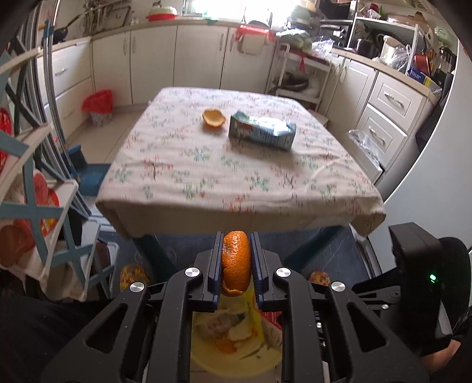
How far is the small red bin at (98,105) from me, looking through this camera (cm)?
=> 94.9 centimeters.
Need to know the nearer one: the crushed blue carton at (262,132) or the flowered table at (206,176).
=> The flowered table.
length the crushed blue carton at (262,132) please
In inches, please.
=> 4.8 inches.
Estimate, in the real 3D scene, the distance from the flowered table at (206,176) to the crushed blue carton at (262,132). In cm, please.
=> 13.8 centimeters.
